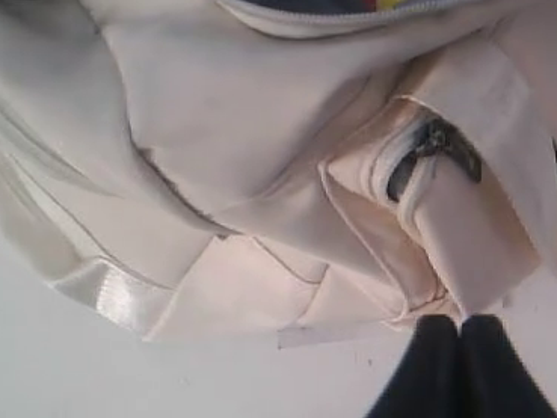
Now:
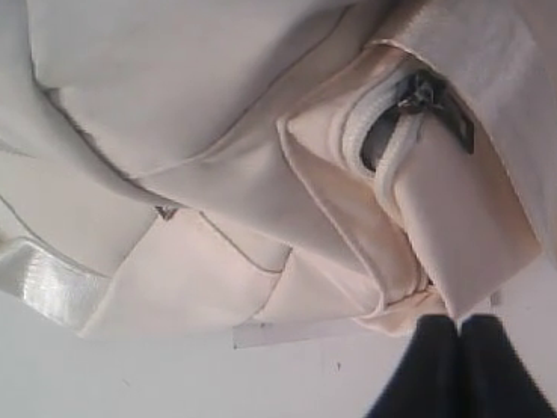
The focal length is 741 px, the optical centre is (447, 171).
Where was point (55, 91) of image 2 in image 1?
[148, 151]
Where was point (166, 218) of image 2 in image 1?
[222, 239]
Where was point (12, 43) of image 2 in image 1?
[113, 112]
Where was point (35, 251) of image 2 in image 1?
[109, 268]
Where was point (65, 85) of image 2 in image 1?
[156, 145]
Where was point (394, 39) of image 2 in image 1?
[412, 95]
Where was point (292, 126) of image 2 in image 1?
[330, 168]
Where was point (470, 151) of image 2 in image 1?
[477, 181]
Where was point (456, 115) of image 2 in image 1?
[465, 153]
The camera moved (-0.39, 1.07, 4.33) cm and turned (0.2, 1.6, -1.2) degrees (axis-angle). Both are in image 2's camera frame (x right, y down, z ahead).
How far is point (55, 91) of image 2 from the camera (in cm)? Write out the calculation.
In image 1: (148, 151)
Lens distortion: small
With the camera's turn undone = (148, 151) rotated by (-0.2, -1.6, 1.2) degrees = (124, 147)
Parallax in x = 124 - 55 = 69 px
Pixels from centre = 124 - 447 = -323 px
Depth = (focal length × move right - pixels from centre × move ahead) / parallax = (741 × (-0.39) - (-323) × 4.33) / 69 = (-288.99 - (-1398.59)) / 69 = 1109.6 / 69 = 16.1 cm
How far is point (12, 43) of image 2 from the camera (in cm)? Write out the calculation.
In image 1: (113, 112)
Lens distortion: too large to triangulate
Depth by eye ≈ 17.0 cm
